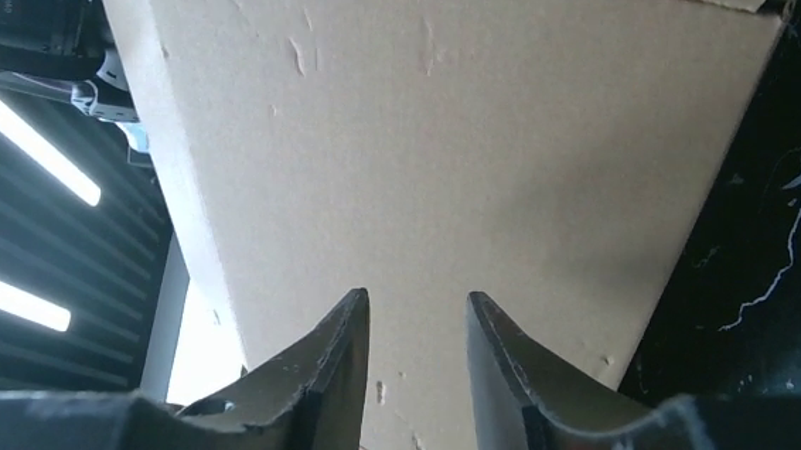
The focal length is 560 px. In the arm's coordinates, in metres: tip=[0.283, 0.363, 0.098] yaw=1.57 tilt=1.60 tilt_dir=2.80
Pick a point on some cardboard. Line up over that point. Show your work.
Cardboard: at (428, 91)
Spot straight below the gripper: (741, 315)
Offset right in the image ≈ 0.049 m, ignoring height (the point only appears left of the landing spot because of the viewpoint)
Offset up in the image ≈ 0.024 m
Image right, in the arm's axes = (cos(yaw), sin(yaw)) = (cos(1.57), sin(1.57)) = (0.001, 1.000)
Image up, in the arm's axes = (-sin(yaw), cos(yaw)) = (-1.000, 0.001)
Move = offset right * image right + offset up * image up = 0.049 * (0.001, 1.000) + 0.024 * (-1.000, 0.001) = (-0.024, 0.049) m
Goal = tip + move = (0.283, 0.363) + (-0.024, 0.049) = (0.259, 0.412) m
Length of the move = sqrt((-0.024)^2 + 0.049^2) = 0.055 m
Lined up before the move (within 0.02 m)? 0.055 >= 0.02, so no
